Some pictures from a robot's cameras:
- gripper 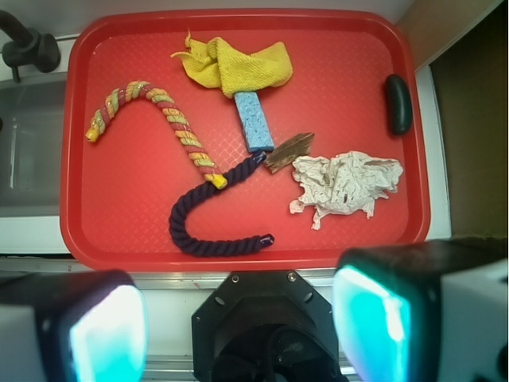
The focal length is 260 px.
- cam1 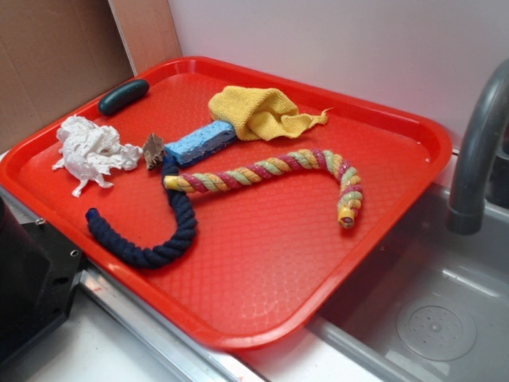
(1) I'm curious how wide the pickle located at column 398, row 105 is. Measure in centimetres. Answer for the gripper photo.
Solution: Around 2.6 centimeters.
